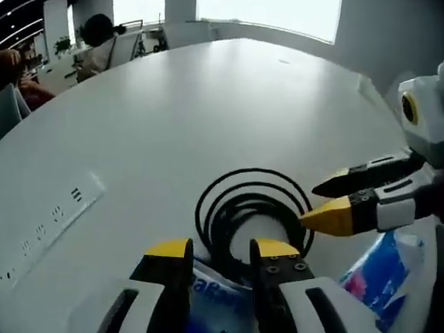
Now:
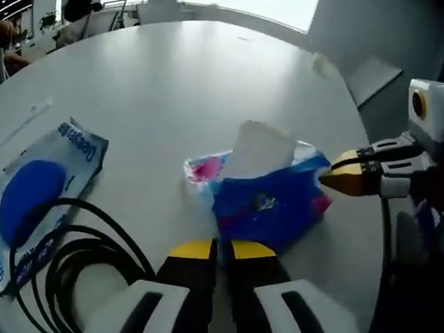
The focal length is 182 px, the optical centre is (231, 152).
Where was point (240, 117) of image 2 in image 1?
hidden
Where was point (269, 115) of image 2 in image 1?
hidden
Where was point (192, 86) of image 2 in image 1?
[299, 162]
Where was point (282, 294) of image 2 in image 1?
on the gripper
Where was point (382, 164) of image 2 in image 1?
moved
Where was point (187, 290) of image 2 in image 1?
on the gripper
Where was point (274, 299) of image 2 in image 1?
on the gripper
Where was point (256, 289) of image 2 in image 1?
on the gripper
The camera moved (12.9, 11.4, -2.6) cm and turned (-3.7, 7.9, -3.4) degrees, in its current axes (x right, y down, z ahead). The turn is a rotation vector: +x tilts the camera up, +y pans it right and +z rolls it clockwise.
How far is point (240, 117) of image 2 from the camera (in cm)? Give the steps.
Match in image 1: hidden, so can't triangulate
Depth by eye ≈ 25.4 cm
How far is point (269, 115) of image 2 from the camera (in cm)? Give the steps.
Match in image 1: hidden, so can't triangulate
Depth by eye ≈ 27.1 cm
